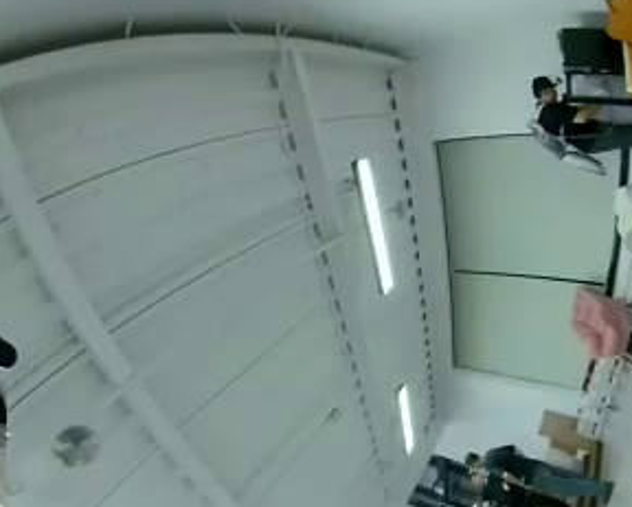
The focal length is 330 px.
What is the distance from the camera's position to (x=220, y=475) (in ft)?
6.324

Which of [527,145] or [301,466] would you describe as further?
[527,145]

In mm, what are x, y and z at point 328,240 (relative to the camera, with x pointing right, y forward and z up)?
(100, 2903, 113)

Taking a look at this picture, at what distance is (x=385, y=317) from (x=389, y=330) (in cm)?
20.7

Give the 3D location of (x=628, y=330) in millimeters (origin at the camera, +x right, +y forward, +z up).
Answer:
(3315, 2656, -544)

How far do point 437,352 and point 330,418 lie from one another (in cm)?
268.6

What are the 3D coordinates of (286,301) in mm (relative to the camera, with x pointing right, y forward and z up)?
(-232, 2594, -365)

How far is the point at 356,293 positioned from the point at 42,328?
234.4 cm

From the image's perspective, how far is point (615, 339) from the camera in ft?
8.937

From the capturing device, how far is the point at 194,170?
2.070 m

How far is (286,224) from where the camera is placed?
2636 mm

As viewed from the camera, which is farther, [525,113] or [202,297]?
[525,113]

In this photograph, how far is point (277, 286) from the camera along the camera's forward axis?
8.309 feet

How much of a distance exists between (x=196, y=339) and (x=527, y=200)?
3820mm

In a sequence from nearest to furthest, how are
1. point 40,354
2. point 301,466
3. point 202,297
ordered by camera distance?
point 40,354 → point 202,297 → point 301,466

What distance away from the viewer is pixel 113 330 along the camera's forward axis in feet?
5.259

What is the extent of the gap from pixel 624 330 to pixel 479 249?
2031 millimetres

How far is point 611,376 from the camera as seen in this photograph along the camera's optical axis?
3108mm

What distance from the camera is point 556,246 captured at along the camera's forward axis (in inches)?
140.90

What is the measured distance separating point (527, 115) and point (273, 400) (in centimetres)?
374.2

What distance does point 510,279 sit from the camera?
13.269ft

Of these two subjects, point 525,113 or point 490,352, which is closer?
point 525,113

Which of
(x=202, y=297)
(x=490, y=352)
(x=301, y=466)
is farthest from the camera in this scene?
(x=490, y=352)
